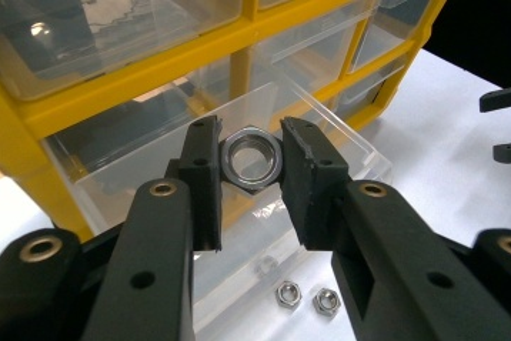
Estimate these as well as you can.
The physical width of the nut located at column 289, row 293 comes out to 1 in.
The depth of the nut located at column 289, row 293 is 11 in.
